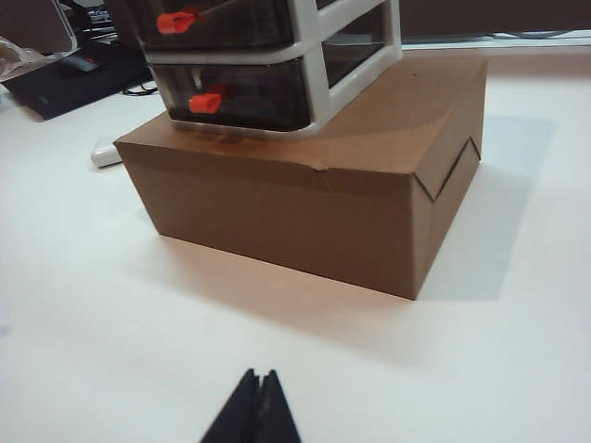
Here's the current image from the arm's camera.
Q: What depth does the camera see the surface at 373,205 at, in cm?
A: I'd say 23.7 centimeters.
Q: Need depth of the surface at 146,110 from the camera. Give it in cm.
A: About 67.3 centimeters.
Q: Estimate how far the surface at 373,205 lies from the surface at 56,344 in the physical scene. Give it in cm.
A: Looks like 23.5 centimeters.
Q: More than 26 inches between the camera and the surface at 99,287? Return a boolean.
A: false
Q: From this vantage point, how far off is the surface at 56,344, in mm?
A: It's roughly 298 millimeters from the lens.
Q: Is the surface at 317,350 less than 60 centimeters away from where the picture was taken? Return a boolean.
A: true
